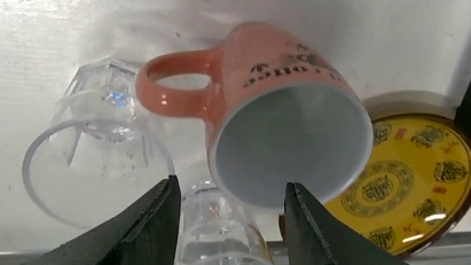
Please state where the salmon-pink mug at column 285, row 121 is relative to the camera as three numbers (x, y, z) in millimeters, using axes x right, y down, z forward. -> 15, -6, 186
